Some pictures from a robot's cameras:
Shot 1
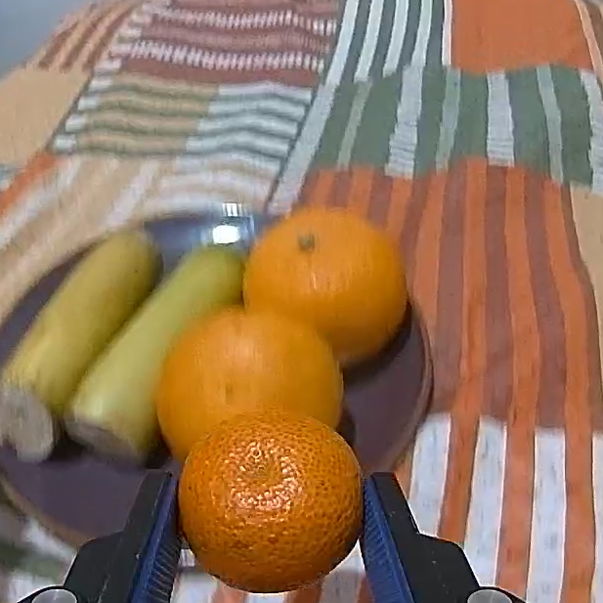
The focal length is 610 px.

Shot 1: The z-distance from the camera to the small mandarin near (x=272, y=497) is 10 cm.
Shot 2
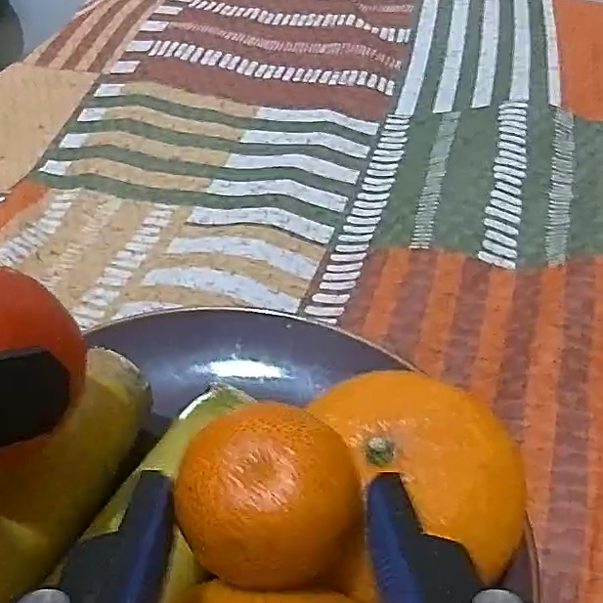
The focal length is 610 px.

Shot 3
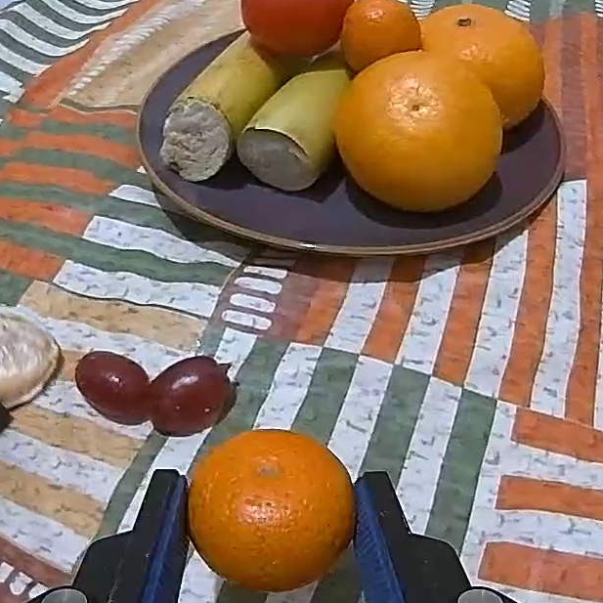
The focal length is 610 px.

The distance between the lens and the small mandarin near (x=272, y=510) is 11 cm.
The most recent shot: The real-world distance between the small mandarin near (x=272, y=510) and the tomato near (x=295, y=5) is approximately 20 cm.
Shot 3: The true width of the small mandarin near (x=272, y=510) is 3 cm.
